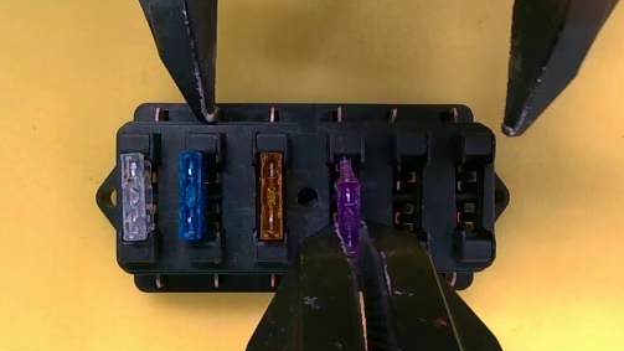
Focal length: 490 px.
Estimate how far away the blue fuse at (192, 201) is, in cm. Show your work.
True size: about 2.1 cm
Opposite edges: (192, 151), (192, 239)
Size in the image = 239 - 151 = 88 px
Distance from the camera = focal length * true size / size in the image = 490 * 2.1 / 88 = 11.7 cm
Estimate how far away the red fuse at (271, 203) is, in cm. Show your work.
True size: about 2.1 cm
Opposite edges: (271, 153), (271, 239)
Size in the image = 239 - 153 = 86 px
Distance from the camera = focal length * true size / size in the image = 490 * 2.1 / 86 = 12.0 cm
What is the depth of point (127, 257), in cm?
11.5
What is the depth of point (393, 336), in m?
0.063
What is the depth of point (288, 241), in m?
0.117
